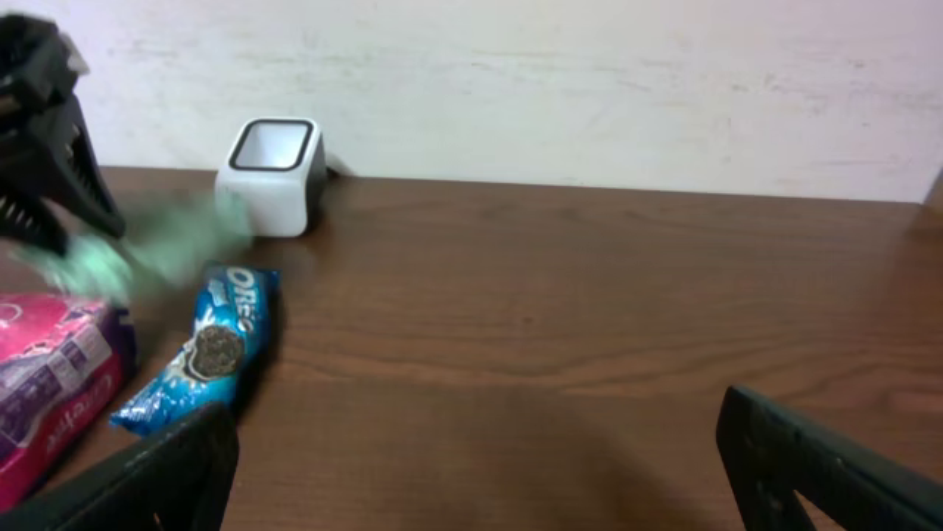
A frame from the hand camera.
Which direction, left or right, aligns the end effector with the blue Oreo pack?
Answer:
Left
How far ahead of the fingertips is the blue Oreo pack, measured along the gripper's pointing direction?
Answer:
5.7 inches
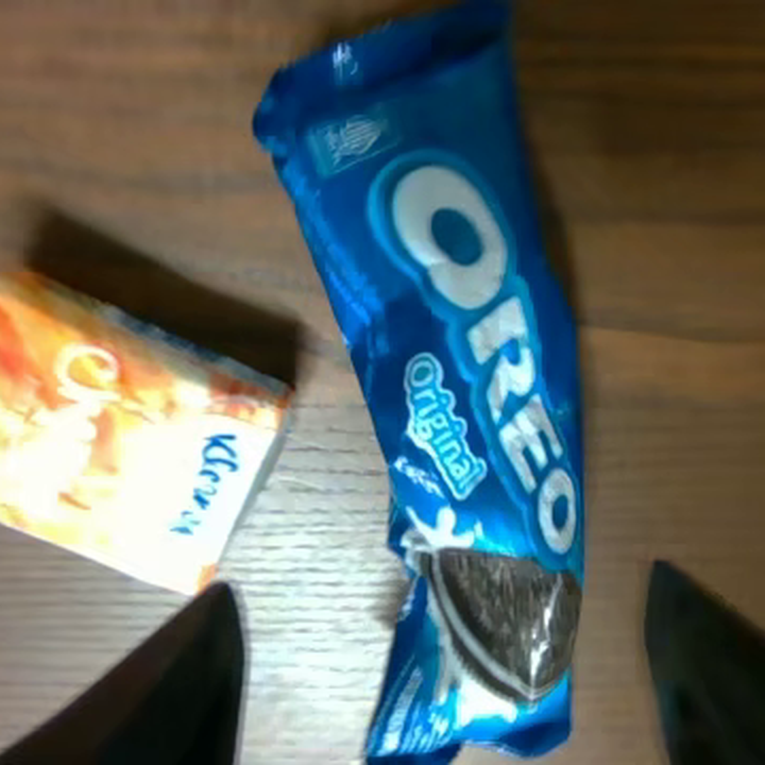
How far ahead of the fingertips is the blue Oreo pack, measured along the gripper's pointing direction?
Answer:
2.8 inches
